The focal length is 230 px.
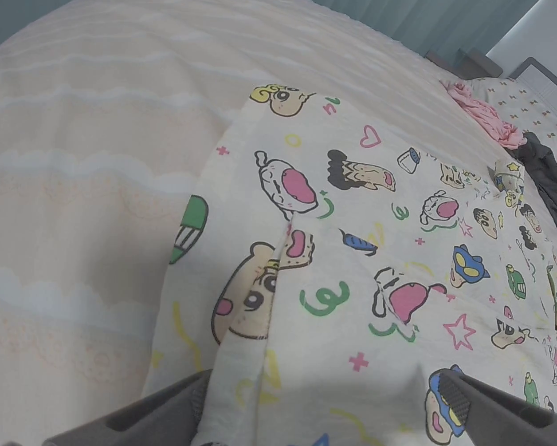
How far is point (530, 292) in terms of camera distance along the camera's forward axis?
0.536 ft

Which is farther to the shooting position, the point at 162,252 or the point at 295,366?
the point at 162,252

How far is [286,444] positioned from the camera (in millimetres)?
59

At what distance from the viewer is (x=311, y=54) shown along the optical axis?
0.310 meters

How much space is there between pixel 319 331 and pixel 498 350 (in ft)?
0.474

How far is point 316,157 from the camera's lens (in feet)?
0.546

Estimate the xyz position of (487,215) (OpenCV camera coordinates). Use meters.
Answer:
(0.244, -0.019, 0.205)

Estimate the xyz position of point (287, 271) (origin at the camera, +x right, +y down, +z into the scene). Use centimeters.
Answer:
(0.4, 2.2, 10.5)

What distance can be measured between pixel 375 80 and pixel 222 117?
0.305m

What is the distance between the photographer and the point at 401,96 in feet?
1.104

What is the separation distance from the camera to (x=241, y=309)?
3.69 inches

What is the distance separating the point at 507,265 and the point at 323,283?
0.261 meters

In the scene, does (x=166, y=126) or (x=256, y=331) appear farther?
(x=166, y=126)

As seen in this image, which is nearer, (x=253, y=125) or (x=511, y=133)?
(x=253, y=125)

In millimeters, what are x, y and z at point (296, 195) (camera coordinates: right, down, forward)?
(10, -17, 143)

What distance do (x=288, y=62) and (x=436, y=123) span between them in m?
0.267

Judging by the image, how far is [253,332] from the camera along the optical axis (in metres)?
0.087

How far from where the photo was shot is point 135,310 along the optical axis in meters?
0.089

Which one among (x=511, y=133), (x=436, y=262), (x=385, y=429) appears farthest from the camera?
(x=511, y=133)

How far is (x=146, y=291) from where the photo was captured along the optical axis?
0.094m

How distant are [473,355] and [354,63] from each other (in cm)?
45.0

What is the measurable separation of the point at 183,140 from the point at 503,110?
4.238 feet

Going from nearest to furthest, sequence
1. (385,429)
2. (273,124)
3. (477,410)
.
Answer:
(477,410) → (385,429) → (273,124)
